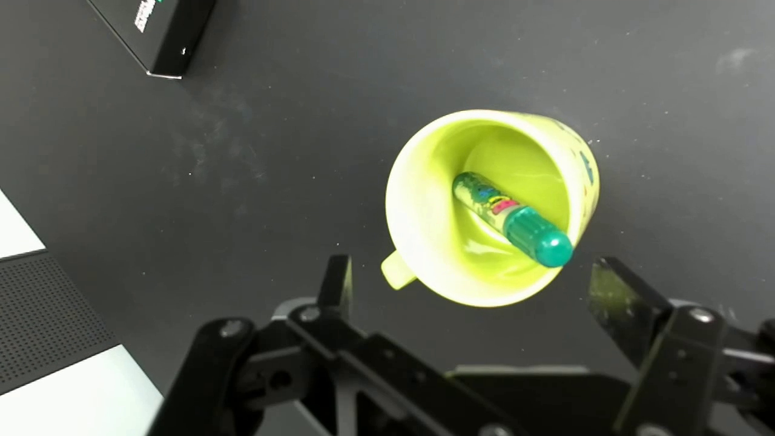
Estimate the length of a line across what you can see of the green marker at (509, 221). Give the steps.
Physical span: about 1.6 cm
Edge pixels: (501, 234), (523, 204)
Span in the image = sqrt((523 - 501)^2 + (234 - 204)^2) = 37 px
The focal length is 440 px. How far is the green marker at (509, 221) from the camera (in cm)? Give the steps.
Distance = focal length * physical span / span in the image = 440 * 1.6 / 37 = 19.0 cm
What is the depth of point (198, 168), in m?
0.43
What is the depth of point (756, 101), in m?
0.21
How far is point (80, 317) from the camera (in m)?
0.97
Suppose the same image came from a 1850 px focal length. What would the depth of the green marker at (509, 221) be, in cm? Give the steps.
Distance = focal length * physical span / span in the image = 1850 * 1.6 / 37 = 80.0 cm
